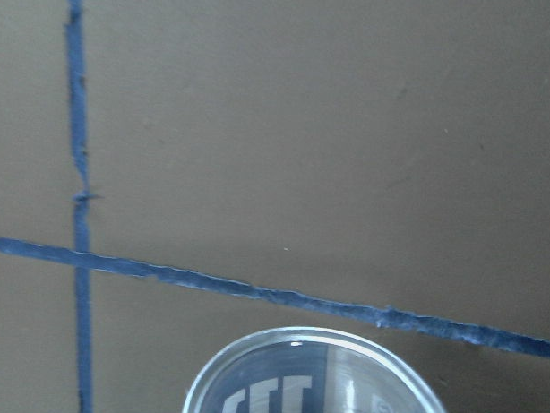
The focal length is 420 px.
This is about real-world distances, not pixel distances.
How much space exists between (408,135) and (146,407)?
0.215 meters

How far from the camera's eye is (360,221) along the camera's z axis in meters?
0.202

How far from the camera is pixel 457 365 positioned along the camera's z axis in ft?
0.668

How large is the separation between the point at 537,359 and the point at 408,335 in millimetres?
60

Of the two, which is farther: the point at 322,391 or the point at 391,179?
the point at 391,179

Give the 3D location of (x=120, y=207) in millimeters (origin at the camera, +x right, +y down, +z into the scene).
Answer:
(-85, 1, 230)

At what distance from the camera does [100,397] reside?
0.841ft

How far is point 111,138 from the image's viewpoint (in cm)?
22.3

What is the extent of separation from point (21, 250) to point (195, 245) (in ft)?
0.367

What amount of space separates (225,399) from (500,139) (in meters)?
0.159

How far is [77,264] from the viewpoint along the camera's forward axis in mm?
243

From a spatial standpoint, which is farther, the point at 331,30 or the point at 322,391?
the point at 331,30

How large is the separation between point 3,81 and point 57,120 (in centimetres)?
3.9

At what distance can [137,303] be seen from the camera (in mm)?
238

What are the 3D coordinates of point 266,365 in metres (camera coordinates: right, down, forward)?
(-0.003, 0.061, 0.161)

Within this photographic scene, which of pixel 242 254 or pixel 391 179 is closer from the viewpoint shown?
pixel 391 179

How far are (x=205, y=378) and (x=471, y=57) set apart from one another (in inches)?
6.92

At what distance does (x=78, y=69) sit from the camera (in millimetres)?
220

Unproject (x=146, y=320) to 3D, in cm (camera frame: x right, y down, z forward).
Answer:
(-7.4, 6.5, 23.9)

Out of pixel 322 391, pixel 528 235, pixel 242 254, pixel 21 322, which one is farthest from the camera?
pixel 21 322

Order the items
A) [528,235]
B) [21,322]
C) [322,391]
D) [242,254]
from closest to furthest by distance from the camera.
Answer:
[322,391] < [528,235] < [242,254] < [21,322]

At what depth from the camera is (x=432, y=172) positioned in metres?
0.191

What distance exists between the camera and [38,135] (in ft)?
0.763
